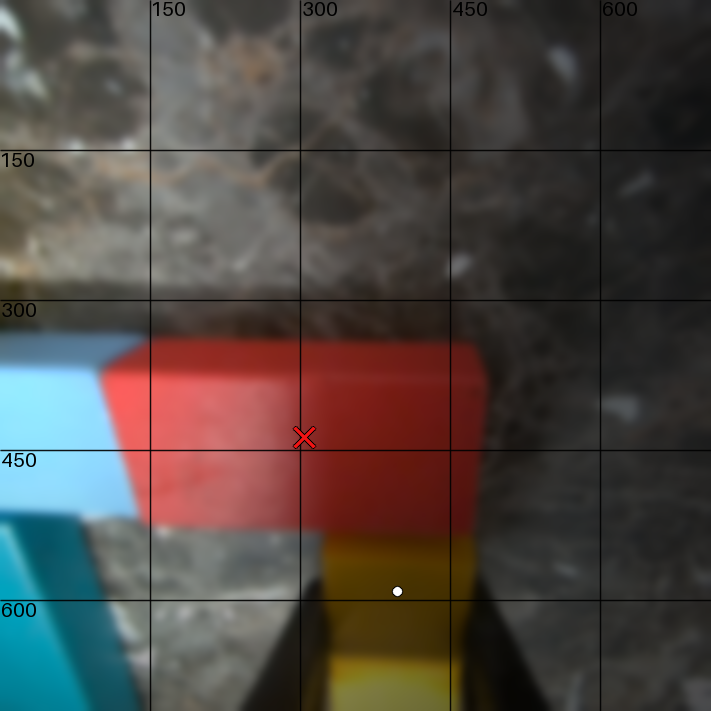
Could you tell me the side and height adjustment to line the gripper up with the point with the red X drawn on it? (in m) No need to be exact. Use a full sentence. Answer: To line the gripper up with the point with the red X drawn on it, it should move 0.01 meters left and 0.05 meters up.
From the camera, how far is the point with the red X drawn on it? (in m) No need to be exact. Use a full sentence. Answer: From the look of it, the point with the red X drawn on it is 0.06 meters from the camera.
